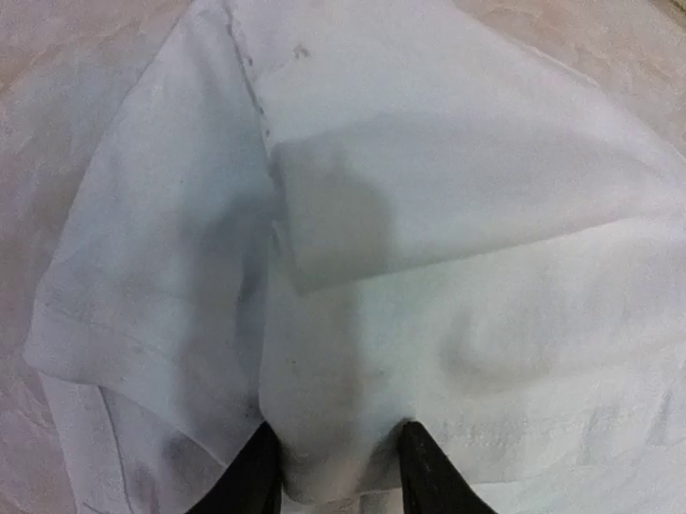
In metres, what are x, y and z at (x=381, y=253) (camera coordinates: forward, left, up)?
(0.091, -0.010, 0.000)

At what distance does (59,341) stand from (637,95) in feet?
0.741

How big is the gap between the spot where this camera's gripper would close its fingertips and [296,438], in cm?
1.4

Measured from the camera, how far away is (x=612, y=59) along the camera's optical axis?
0.098 metres

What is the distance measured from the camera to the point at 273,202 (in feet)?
0.304

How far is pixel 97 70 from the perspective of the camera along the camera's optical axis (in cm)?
9.4

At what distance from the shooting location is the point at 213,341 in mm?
96

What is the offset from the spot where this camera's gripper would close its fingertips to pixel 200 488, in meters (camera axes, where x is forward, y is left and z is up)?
(0.003, 0.046, -0.025)

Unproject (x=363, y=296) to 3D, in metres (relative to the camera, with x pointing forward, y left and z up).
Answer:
(0.091, -0.006, -0.011)

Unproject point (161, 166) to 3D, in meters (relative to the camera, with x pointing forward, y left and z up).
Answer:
(0.095, 0.052, 0.025)

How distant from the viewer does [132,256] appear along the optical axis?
0.095 m

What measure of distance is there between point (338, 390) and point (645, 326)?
0.111 m

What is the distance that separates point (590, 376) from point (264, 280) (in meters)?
0.106

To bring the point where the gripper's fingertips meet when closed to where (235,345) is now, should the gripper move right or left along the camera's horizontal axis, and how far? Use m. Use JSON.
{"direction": "left", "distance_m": 0.029}

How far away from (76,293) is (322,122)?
9.3 centimetres

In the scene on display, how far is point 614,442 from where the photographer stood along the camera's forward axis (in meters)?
0.097

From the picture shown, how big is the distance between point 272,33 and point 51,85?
85 millimetres

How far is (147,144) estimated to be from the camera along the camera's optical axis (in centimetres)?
9.5

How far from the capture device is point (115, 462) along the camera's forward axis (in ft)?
0.313

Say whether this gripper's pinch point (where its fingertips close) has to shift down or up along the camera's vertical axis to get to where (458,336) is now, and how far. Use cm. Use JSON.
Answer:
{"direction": "up", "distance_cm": 3.0}

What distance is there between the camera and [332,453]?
0.285 ft

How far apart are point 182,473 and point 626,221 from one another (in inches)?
6.64
